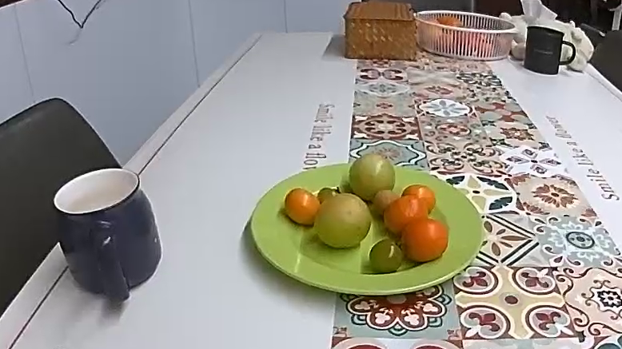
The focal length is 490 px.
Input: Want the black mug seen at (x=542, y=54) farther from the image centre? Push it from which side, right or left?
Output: left
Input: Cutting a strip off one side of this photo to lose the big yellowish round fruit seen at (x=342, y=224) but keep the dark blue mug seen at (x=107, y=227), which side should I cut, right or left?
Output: right
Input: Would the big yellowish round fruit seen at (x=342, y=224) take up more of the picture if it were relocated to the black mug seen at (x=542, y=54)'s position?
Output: no
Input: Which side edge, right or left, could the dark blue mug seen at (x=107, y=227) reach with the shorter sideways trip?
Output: left
